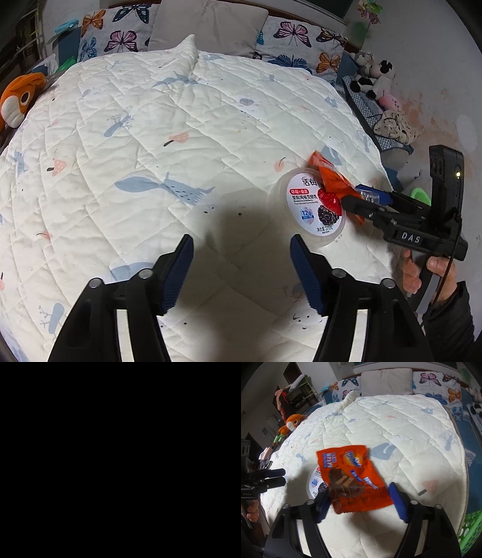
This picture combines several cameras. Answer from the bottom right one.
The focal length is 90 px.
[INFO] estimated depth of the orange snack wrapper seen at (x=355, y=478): 11.6 cm
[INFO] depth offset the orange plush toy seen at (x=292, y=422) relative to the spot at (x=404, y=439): 29.3 cm
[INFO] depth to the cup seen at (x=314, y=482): 14.1 cm
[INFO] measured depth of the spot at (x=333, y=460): 12.8 cm
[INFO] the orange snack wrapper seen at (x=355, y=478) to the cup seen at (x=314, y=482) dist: 7.9 cm
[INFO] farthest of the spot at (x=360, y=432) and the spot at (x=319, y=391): The spot at (x=319, y=391)
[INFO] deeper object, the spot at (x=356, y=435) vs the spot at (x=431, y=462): The spot at (x=356, y=435)
